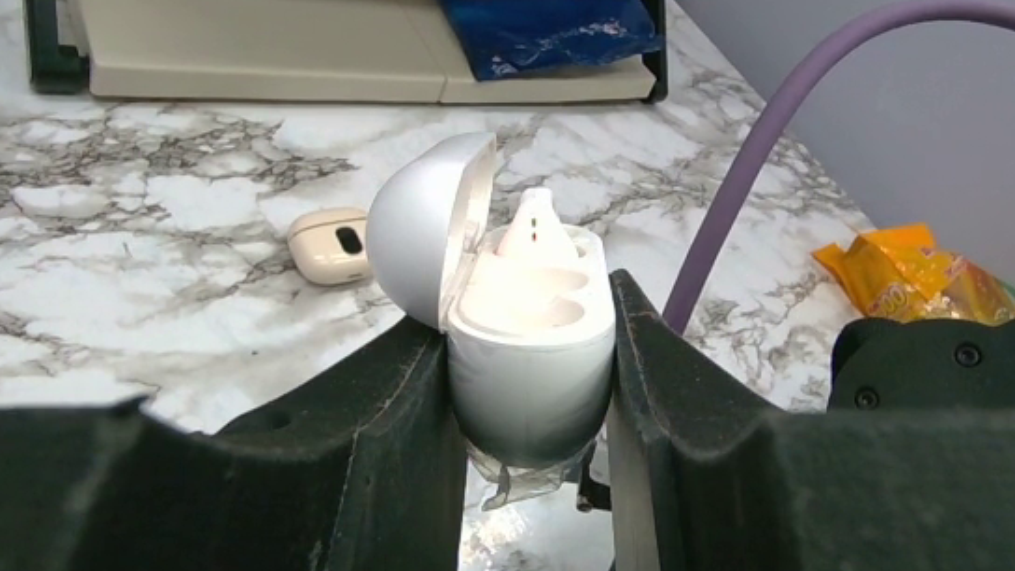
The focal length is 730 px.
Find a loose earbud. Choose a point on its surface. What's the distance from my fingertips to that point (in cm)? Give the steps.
Where the fingertips would meet: at (540, 285), depth ≈ 14.9 cm
Loose earbud: at (325, 245), depth ≈ 40.1 cm
Ahead = object depth − fingertip depth = 40.1 − 14.9 = 25.2 cm
Right of the fingertips ≈ -12.9 cm
Down from the fingertips ≈ 1.0 cm
Straight-line distance = √(ahead² + right² + down²) = √(25.2² + (-12.9)² + 1.0²) = 28.3 cm
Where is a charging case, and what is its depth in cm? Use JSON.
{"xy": [530, 331], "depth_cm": 9.8}
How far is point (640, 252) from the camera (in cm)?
56.7
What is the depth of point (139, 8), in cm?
45.0
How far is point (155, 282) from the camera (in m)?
0.363
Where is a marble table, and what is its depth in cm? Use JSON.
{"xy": [120, 297], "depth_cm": 34.9}
